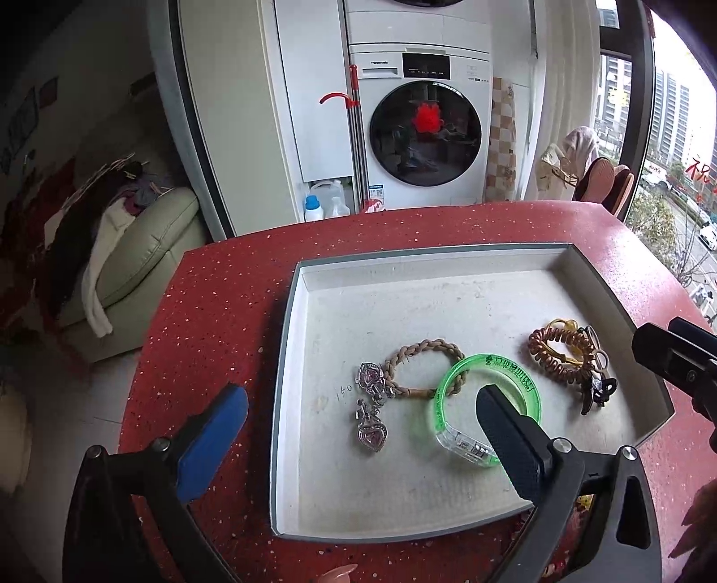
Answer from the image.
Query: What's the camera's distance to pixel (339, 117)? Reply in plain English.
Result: Pixel (339, 117) sits about 94.2 cm away.
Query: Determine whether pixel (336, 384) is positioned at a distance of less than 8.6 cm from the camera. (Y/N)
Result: N.
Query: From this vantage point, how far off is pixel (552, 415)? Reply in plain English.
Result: Roughly 15.2 cm from the viewpoint.
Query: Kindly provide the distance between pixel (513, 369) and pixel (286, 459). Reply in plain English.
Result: ~15.7 cm
